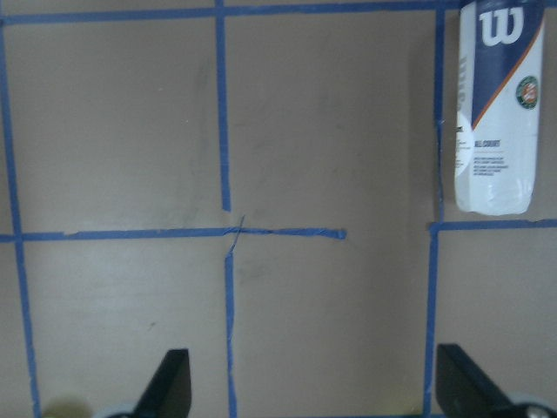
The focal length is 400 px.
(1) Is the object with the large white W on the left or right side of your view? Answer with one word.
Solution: Right
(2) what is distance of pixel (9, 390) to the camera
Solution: 50.0 cm
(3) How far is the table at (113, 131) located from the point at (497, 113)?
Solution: 39.9 cm
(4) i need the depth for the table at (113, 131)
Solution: 45.0 cm
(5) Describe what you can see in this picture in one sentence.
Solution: A navy and white Wilson tennis ball package lies on a flat brownish-grey surface marked with a grid of blue lines, with dark gripper fingers at the bottom edge.
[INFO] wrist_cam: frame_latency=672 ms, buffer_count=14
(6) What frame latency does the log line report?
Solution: 672 ms
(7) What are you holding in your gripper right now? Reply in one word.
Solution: Nothing
